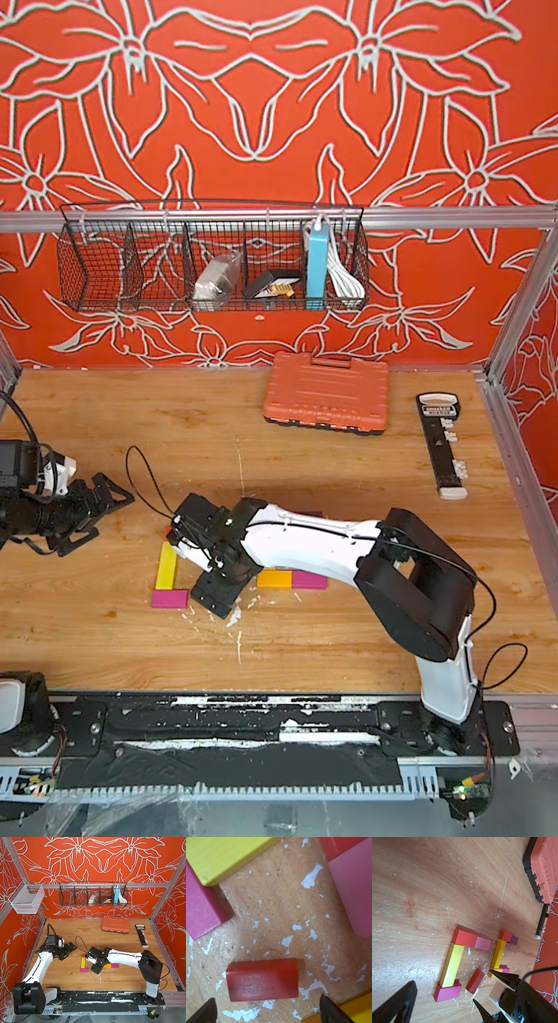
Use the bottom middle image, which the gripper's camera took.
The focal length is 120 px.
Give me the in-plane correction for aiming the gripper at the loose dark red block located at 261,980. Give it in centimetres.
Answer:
left 0.6, then up 0.9
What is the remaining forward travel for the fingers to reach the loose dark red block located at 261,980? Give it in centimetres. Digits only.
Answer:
1.4
